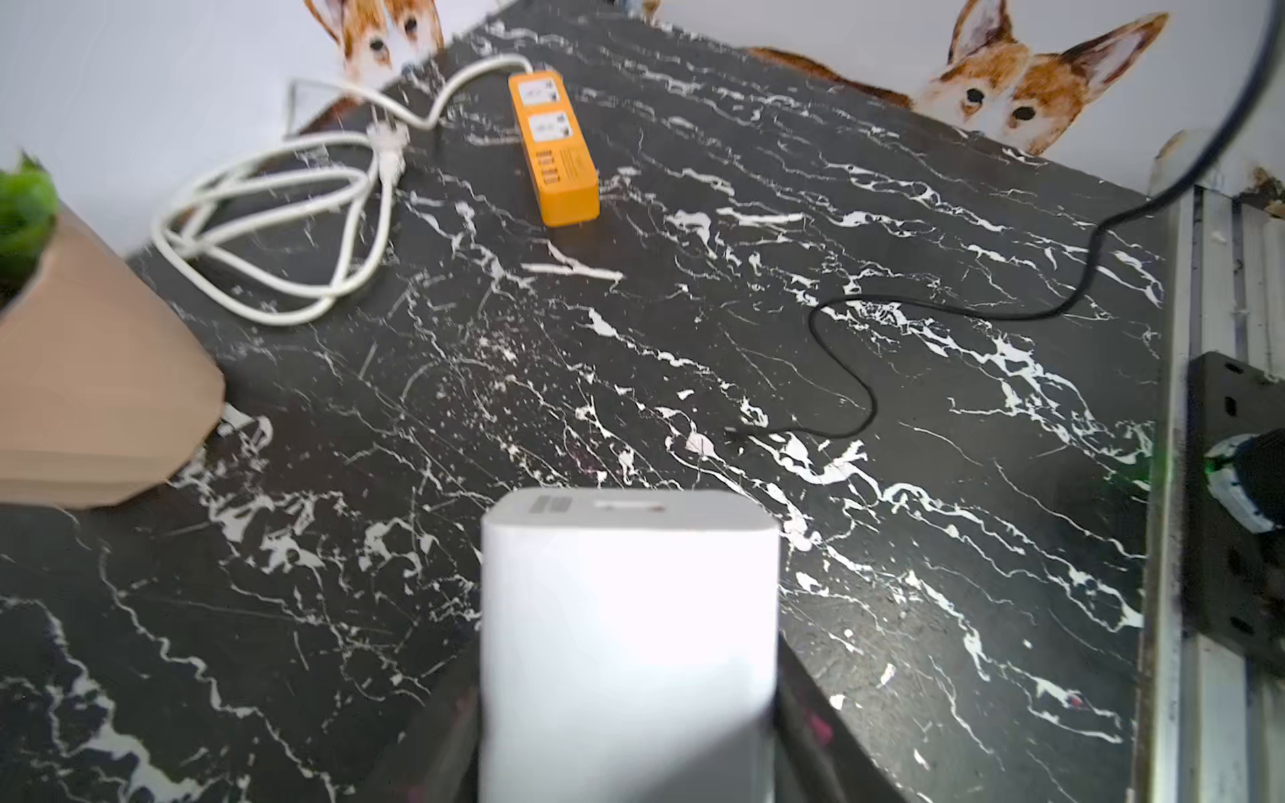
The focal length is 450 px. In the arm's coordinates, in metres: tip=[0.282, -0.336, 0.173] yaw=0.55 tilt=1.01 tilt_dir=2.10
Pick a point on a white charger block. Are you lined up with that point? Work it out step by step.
White charger block: pixel (644, 726)
Spot straight below the gripper: (623, 666)
Gap right in the image ~ 0.003 m
Gap up in the image ~ -0.011 m
Image right, in the arm's axes = (cos(yaw), sin(yaw)) = (cos(0.55), sin(0.55)) = (0.853, 0.523)
Image up, in the arm's axes = (-sin(yaw), cos(yaw)) = (-0.523, 0.853)
Move = gap right * image right + gap up * image up = 0.003 * (0.853, 0.523) + (-0.011) * (-0.523, 0.853) = (0.008, -0.008) m
Target = tip + move = (0.282, -0.336) + (0.008, -0.008) = (0.290, -0.344) m
Length of the move = sqrt(0.008**2 + (-0.008)**2) = 0.011 m
Lined up (within 0.02 m)? 0.011 < 0.02, so yes
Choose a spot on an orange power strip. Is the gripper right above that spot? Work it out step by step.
Orange power strip: pixel (564, 176)
Spot straight below the gripper: (623, 666)
Gap right in the image ~ -0.047 m
Gap up in the image ~ 0.316 m
Image right, in the arm's axes = (cos(yaw), sin(yaw)) = (cos(0.55), sin(0.55)) = (0.853, 0.523)
Image up, in the arm's axes = (-sin(yaw), cos(yaw)) = (-0.523, 0.853)
Move = gap right * image right + gap up * image up = -0.047 * (0.853, 0.523) + 0.316 * (-0.523, 0.853) = (-0.205, 0.245) m
Target = tip + move = (0.282, -0.336) + (-0.205, 0.245) = (0.077, -0.091) m
Length of the move = sqrt((-0.205)**2 + 0.245**2) = 0.319 m
Lined up (within 0.02 m)? 0.319 >= 0.02, so no
